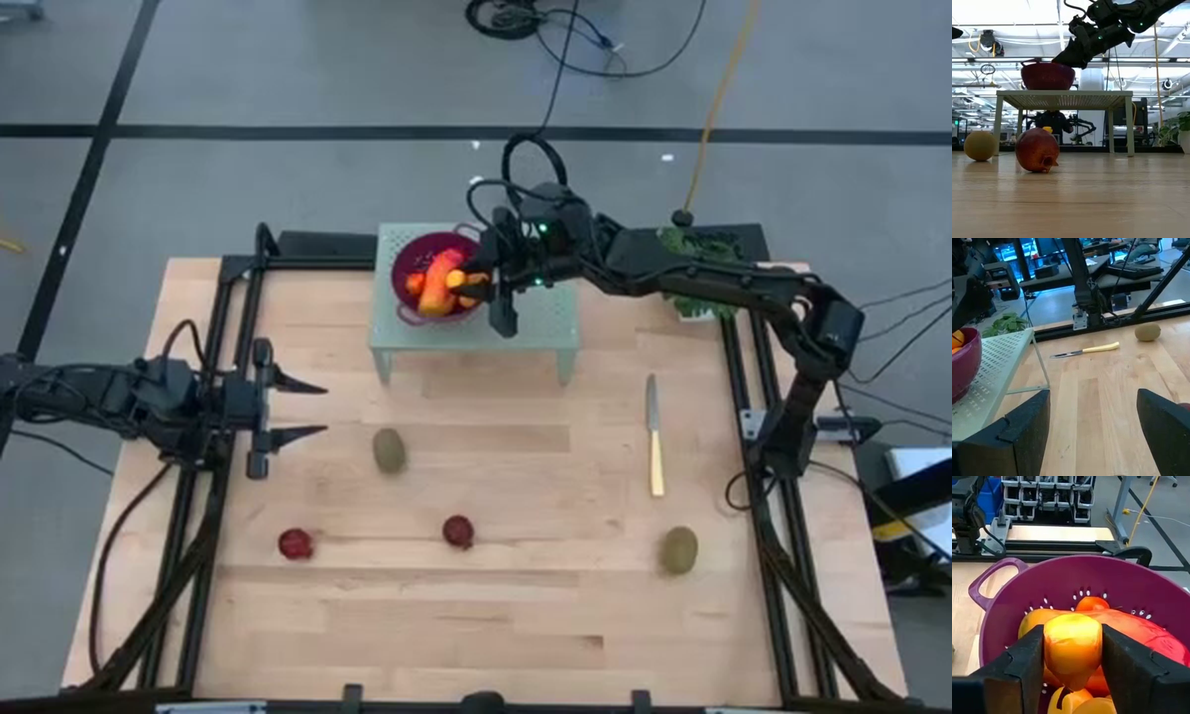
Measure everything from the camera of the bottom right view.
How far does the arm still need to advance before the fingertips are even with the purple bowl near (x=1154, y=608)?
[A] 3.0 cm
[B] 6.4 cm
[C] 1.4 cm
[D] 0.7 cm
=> [B] 6.4 cm
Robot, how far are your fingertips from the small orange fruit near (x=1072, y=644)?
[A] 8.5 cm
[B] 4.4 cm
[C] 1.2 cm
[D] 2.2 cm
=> [D] 2.2 cm
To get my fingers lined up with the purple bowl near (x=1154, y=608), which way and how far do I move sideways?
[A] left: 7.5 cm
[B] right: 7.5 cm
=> [B] right: 7.5 cm
